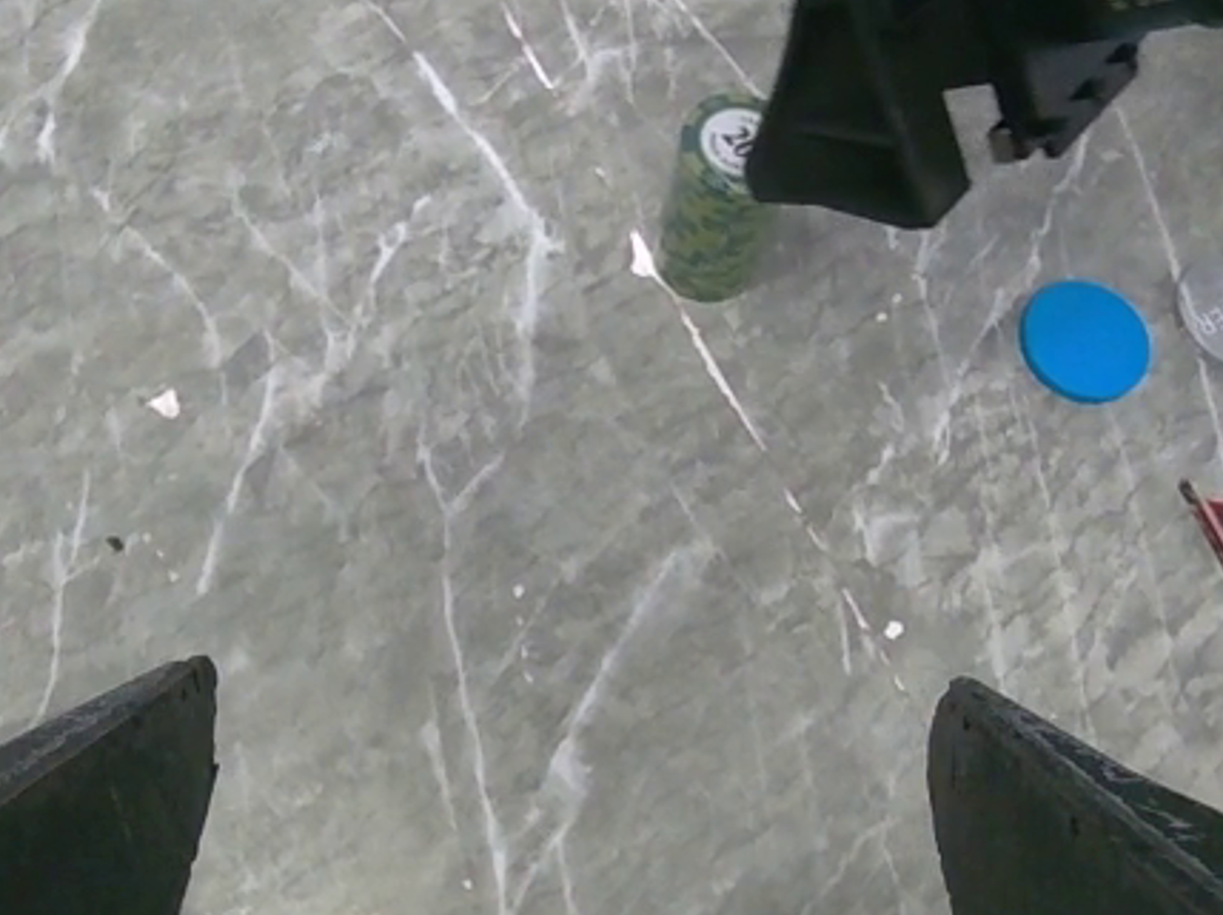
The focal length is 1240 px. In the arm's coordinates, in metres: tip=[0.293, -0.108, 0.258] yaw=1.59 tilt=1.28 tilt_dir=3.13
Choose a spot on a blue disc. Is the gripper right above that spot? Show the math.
Blue disc: at (1087, 337)
Going straight down, the gripper lands at: (507, 912)
Error right in the image ~ 0.209 m
Error up in the image ~ 0.214 m
Image right, in the arm's axes = (cos(yaw), sin(yaw)) = (cos(1.59), sin(1.59)) = (-0.019, 1.000)
Image up, in the arm's axes = (-sin(yaw), cos(yaw)) = (-1.000, -0.019)
Move = error right * image right + error up * image up = 0.209 * (-0.019, 1.000) + 0.214 * (-1.000, -0.019) = (-0.218, 0.205) m
New position = tip + move = (0.293, -0.108) + (-0.218, 0.205) = (0.075, 0.097) m
Length of the move = sqrt((-0.218)**2 + 0.205**2) = 0.299 m
Lined up (within 0.02 m)? 0.299 >= 0.02, so no
